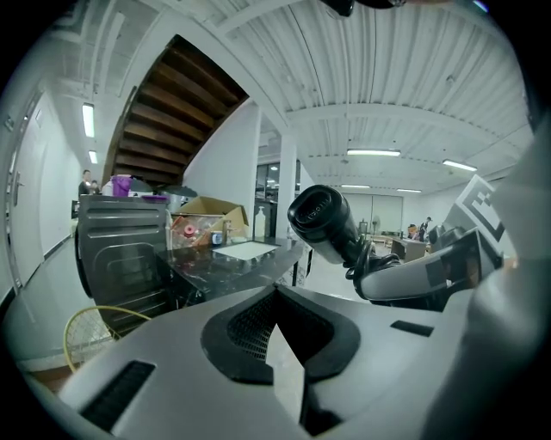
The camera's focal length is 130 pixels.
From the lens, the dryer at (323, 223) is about 0.12 m away.
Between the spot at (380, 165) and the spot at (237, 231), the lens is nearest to the spot at (237, 231).
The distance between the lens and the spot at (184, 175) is 2.28 m.
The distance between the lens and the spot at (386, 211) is 4.05 m.
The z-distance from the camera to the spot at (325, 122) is 2.02 m.
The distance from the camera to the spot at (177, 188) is 1.52 m.
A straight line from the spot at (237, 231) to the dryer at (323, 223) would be 1.01 m long.
